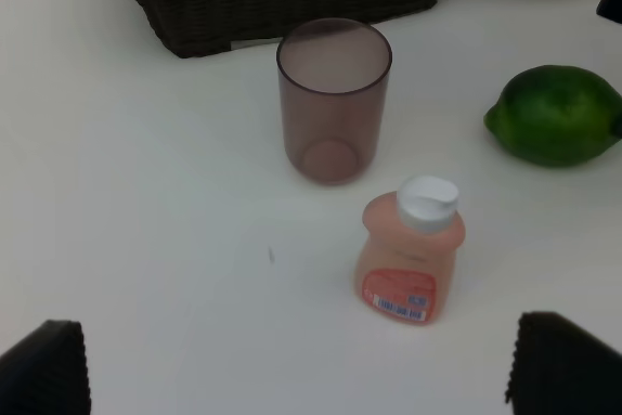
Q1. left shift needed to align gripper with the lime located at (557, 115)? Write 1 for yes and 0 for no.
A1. 0

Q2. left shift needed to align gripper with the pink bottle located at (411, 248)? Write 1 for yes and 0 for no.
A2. 0

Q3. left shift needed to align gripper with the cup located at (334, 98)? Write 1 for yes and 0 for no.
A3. 0

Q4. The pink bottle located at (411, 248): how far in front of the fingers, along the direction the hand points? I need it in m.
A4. 0.184 m

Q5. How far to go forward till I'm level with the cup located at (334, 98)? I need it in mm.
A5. 258 mm

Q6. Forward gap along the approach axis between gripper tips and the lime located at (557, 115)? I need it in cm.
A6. 30.0 cm

